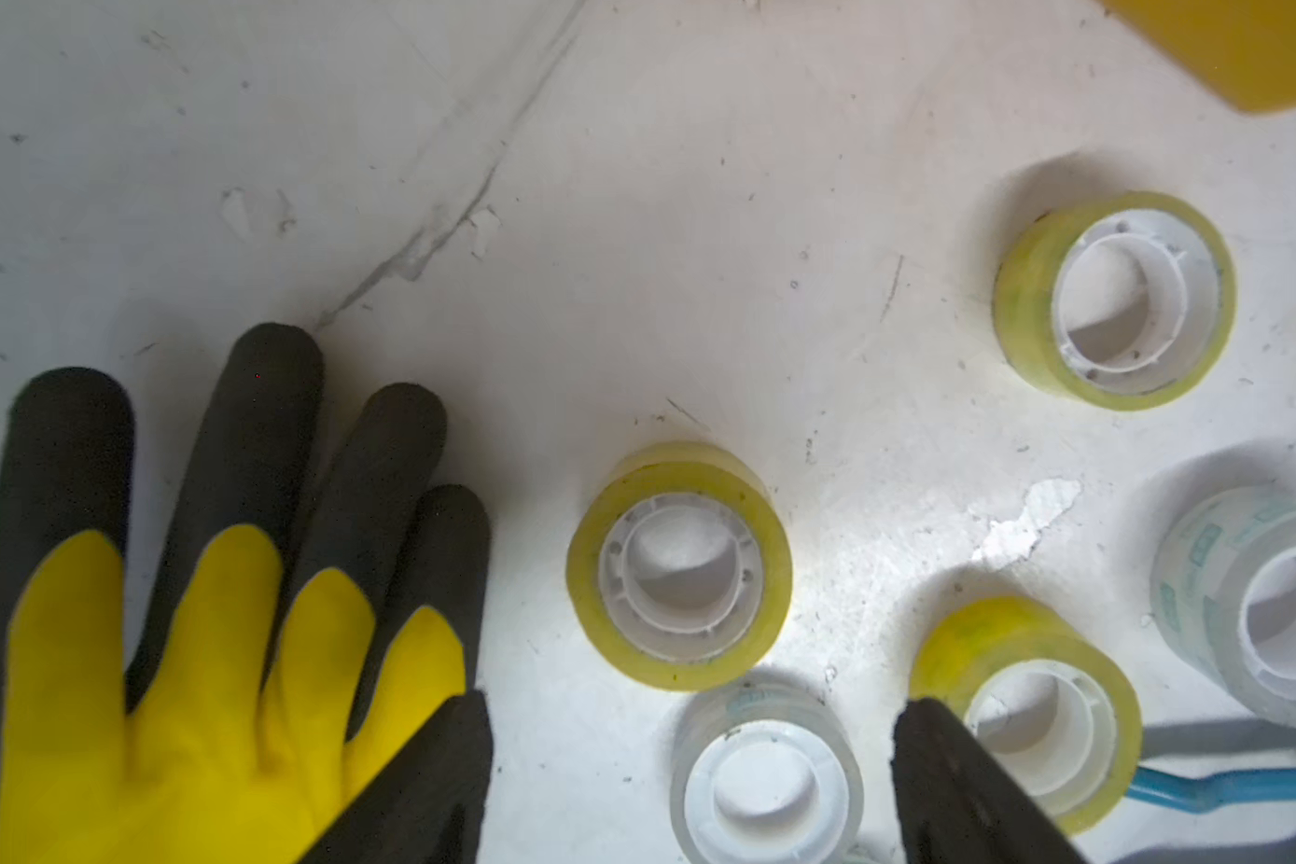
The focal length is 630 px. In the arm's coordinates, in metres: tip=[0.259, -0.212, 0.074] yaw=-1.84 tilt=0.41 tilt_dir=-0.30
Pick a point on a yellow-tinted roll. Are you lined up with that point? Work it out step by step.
Yellow-tinted roll: at (1005, 659)
Where the gripper would land: (698, 583)
Offset right in the image ~ 0.067 m
Offset up in the image ~ -0.011 m
Image right, in the arm's axes = (cos(yaw), sin(yaw)) = (cos(-1.84), sin(-1.84)) = (-0.266, -0.964)
Image up, in the arm's axes = (-sin(yaw), cos(yaw)) = (0.964, -0.266)
Move = offset right * image right + offset up * image up = 0.067 * (-0.266, -0.964) + (-0.011) * (0.964, -0.266) = (-0.028, -0.062) m
New position = tip + move = (0.259, -0.212) + (-0.028, -0.062) = (0.231, -0.274) m
Distance to move = sqrt((-0.028)**2 + (-0.062)**2) = 0.068 m
Lined up (within 0.02 m)? 0.068 >= 0.02, so no
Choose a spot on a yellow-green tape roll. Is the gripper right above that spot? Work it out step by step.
Yellow-green tape roll: at (681, 550)
Where the gripper would land: (698, 583)
Offset right in the image ~ -0.004 m
Offset up in the image ~ 0.007 m
Image right, in the arm's axes = (cos(yaw), sin(yaw)) = (cos(-1.84), sin(-1.84)) = (-0.266, -0.964)
Image up, in the arm's axes = (-sin(yaw), cos(yaw)) = (0.964, -0.266)
Move = offset right * image right + offset up * image up = -0.004 * (-0.266, -0.964) + 0.007 * (0.964, -0.266) = (0.008, 0.002) m
New position = tip + move = (0.259, -0.212) + (0.008, 0.002) = (0.267, -0.210) m
Distance to move = sqrt(0.008**2 + 0.002**2) = 0.008 m
Lined up (within 0.02 m)? 0.008 < 0.02, so yes
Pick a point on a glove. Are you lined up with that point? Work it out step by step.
Glove: at (96, 802)
Where the gripper would land: (698, 583)
Offset right in the image ~ -0.118 m
Offset up in the image ~ -0.030 m
Image right, in the arm's axes = (cos(yaw), sin(yaw)) = (cos(-1.84), sin(-1.84)) = (-0.266, -0.964)
Image up, in the arm's axes = (-sin(yaw), cos(yaw)) = (0.964, -0.266)
Move = offset right * image right + offset up * image up = -0.118 * (-0.266, -0.964) + (-0.030) * (0.964, -0.266) = (0.002, 0.122) m
New position = tip + move = (0.259, -0.212) + (0.002, 0.122) = (0.261, -0.090) m
Distance to move = sqrt(0.002**2 + 0.122**2) = 0.122 m
Lined up (within 0.02 m)? 0.122 >= 0.02, so no
